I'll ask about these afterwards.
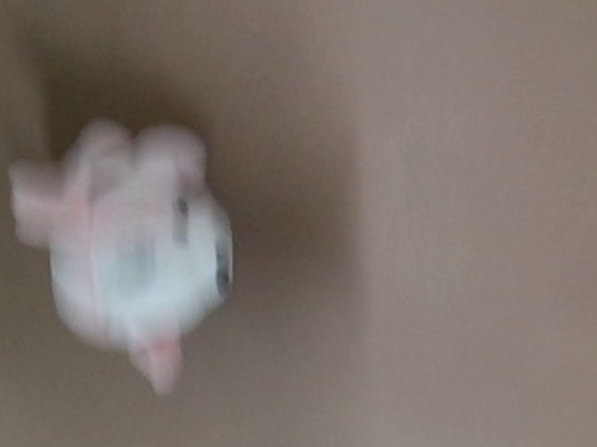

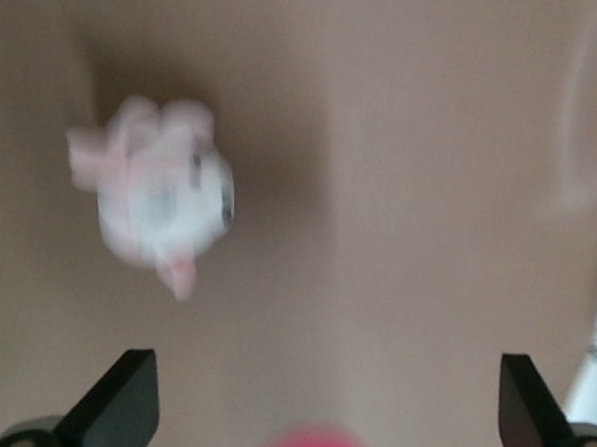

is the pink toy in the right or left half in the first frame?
left
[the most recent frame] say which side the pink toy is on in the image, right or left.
left
